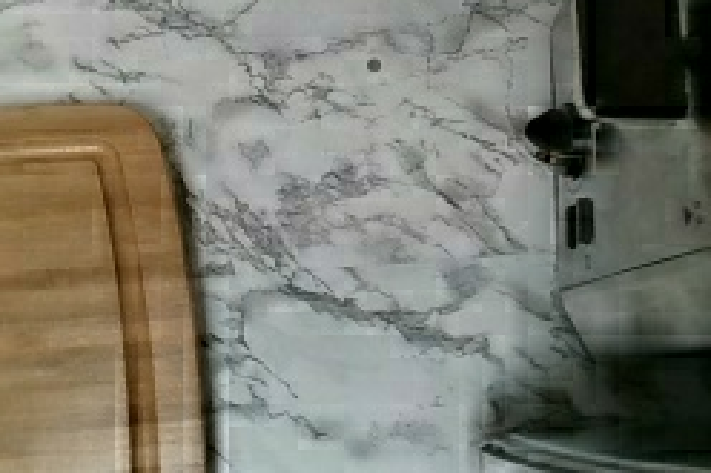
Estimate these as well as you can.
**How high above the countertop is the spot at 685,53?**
0.158 meters

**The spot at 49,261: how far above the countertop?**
0.019 meters

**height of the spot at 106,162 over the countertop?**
0.019 meters

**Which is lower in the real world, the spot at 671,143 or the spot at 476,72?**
The spot at 476,72

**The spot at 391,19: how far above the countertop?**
0.000 meters

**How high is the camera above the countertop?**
0.366 meters

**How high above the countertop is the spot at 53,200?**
0.020 meters

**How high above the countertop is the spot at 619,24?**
0.164 meters

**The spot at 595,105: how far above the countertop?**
0.159 meters

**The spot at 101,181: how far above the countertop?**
0.018 meters

